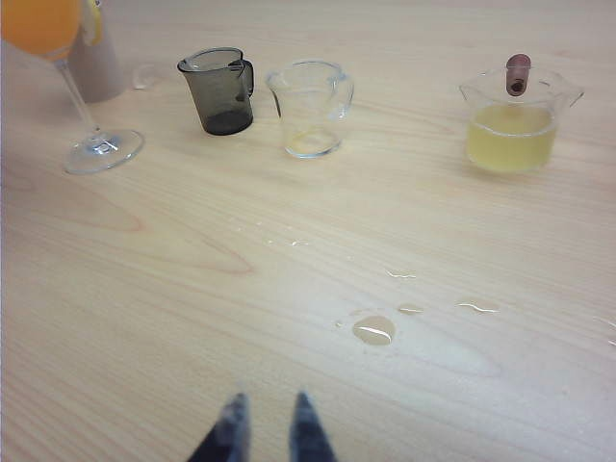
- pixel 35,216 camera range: 350 millimeters
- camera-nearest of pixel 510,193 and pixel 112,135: Pixel 510,193
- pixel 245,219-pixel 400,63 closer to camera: Pixel 245,219
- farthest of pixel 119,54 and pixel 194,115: Pixel 119,54
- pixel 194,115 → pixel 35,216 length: 179 millimeters
